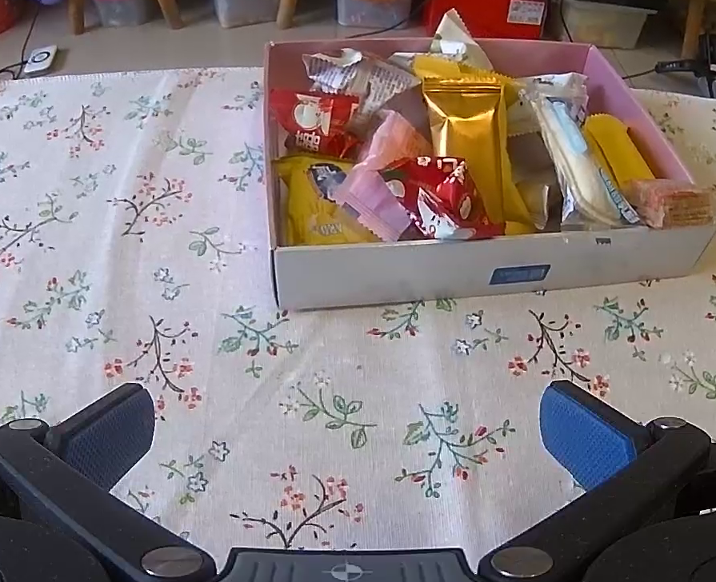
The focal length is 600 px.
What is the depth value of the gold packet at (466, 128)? 295 mm
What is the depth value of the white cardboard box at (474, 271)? 290 mm
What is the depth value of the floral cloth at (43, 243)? 325 mm
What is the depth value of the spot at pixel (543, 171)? 352 mm
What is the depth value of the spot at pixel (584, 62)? 414 mm
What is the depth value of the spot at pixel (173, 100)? 408 mm
